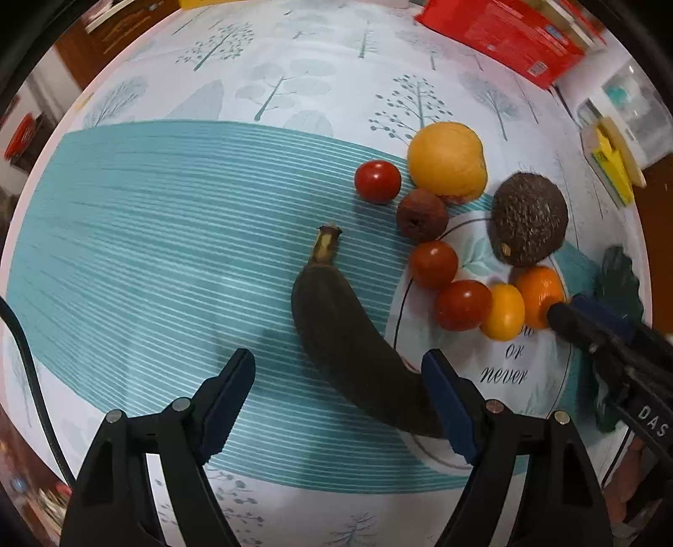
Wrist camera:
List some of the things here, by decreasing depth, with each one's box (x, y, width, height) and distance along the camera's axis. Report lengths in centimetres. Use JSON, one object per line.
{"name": "small orange fruit", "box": [515, 266, 50, 63], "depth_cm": 12.5}
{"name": "red cherry tomato", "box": [409, 241, 49, 48], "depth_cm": 12.2}
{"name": "brown wrinkled fruit", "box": [396, 189, 52, 53], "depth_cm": 12.1}
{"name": "red cherry tomato", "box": [354, 160, 47, 44], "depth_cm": 12.1}
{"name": "yellow round fruit", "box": [480, 284, 45, 57], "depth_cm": 12.1}
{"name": "red cherry tomato", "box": [434, 279, 58, 52], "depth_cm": 11.6}
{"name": "dark avocado", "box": [492, 172, 76, 94], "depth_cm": 11.5}
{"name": "yellow round fruit", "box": [407, 122, 81, 82], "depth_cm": 11.3}
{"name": "dark green cucumber", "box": [291, 226, 153, 212], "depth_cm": 10.6}

